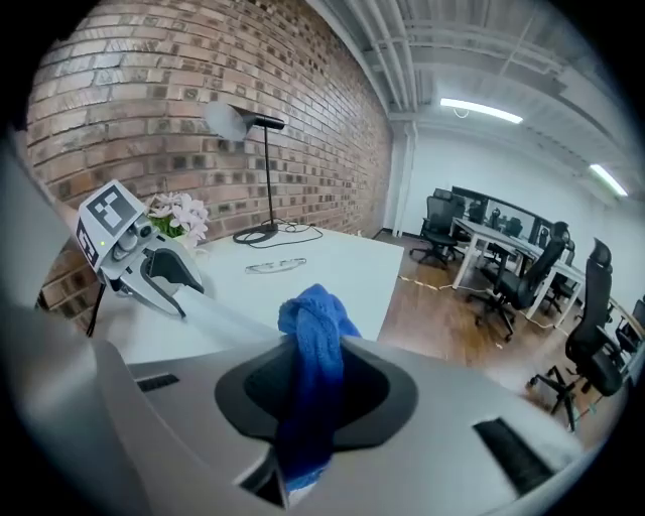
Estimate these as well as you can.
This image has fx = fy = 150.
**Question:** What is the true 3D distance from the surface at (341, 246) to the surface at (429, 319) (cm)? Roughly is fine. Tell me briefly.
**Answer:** Approximately 130 centimetres.

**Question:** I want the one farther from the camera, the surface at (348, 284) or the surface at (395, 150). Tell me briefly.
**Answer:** Probably the surface at (395, 150).

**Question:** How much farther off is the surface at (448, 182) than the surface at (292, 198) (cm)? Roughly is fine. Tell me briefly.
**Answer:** That's about 161 centimetres.

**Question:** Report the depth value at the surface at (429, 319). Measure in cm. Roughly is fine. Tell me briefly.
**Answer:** Looks like 116 centimetres.

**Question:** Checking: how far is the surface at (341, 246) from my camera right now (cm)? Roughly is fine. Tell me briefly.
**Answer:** About 52 centimetres from the camera.

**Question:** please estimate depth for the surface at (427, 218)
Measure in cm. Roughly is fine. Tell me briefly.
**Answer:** Maybe 221 centimetres.

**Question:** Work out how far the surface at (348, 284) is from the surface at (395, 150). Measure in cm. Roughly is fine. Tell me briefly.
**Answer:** Looks like 378 centimetres.

